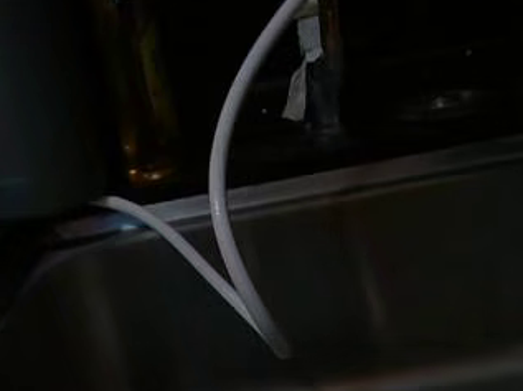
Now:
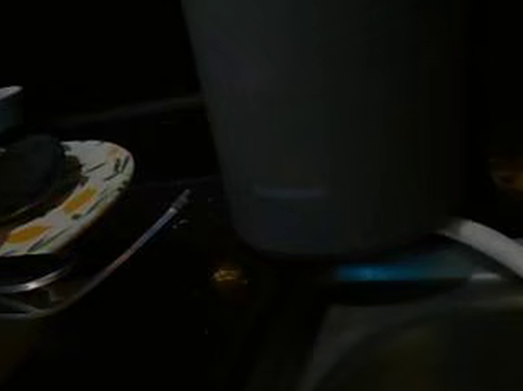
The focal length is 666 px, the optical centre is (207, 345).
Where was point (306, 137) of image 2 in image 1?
[13, 151]
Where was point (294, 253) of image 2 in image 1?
[18, 218]
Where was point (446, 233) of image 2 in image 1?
[100, 204]
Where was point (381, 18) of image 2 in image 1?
[42, 90]
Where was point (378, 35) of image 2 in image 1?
[42, 98]
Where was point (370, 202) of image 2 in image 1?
[54, 184]
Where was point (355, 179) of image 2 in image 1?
[43, 172]
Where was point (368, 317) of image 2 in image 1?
[65, 251]
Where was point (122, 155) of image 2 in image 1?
out of view
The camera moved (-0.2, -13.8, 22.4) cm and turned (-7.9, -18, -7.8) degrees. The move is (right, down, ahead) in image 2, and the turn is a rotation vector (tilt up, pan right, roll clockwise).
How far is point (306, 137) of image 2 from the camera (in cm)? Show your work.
Match in image 1: (13, 151)
Lens distortion: small
With the camera's turn undone = (13, 151) rotated by (7.9, 18, 7.8) degrees = (257, 44)
Disparity in y = 44 − 137 = -93 px
Pixels from centre = 44 − 345 = -301 px
Depth = (focal length × move down − pixels from centre × move ahead) ÷ disparity = (666 × (-13.8) − (-301) × 22.4) ÷ (-93) = (-9190.8 − (-6742.4)) ÷ (-93) = -2448.4 ÷ (-93) = 26.3 cm
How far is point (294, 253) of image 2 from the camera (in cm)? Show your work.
Match in image 1: (18, 218)
Lens distortion: small
With the camera's turn undone = (18, 218) rotated by (7.9, 18, 7.8) degrees = (254, 115)
Disparity in y = 115 − 253 = -138 px
Pixels from centre = 115 − 345 = -230 px
Depth = (focal length × move down − pixels from centre × move ahead) ÷ disparity = (666 × (-13.8) − (-230) × 22.4) ÷ (-138) = (-9190.8 − (-5152)) ÷ (-138) = -4038.8 ÷ (-138) = 29.3 cm
